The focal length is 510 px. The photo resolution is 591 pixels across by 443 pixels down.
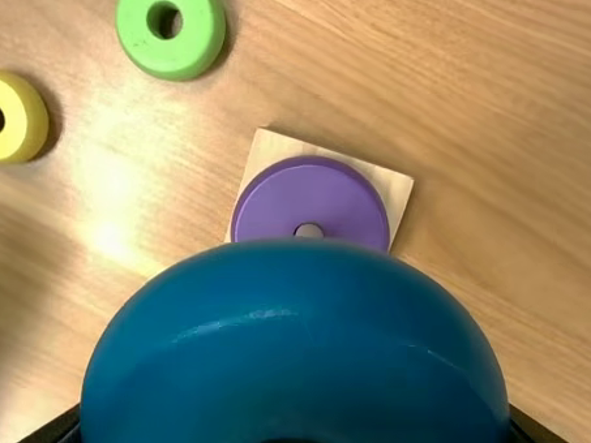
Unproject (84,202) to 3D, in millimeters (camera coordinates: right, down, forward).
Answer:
(-120, -11, 288)

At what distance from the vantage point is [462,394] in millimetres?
68

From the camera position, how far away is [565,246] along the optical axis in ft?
0.903

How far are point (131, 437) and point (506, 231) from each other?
24.8cm

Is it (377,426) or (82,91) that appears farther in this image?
(82,91)

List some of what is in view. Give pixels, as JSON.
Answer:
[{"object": "purple ring", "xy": [308, 197]}, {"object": "dark blue ring", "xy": [296, 379]}]

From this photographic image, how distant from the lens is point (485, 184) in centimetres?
27.1

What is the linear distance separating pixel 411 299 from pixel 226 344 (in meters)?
0.026

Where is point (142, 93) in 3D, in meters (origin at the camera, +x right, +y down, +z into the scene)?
(-0.081, -0.068, 0.272)

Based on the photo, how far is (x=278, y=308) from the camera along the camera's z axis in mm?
64

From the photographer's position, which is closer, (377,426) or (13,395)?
(377,426)

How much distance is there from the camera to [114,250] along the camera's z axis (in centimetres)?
29.3

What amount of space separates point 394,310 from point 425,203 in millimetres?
217

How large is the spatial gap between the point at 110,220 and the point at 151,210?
2.6cm

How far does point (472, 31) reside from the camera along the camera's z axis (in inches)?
10.04

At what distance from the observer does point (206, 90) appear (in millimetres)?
270

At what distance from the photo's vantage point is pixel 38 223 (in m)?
0.293

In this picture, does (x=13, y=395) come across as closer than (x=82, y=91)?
No
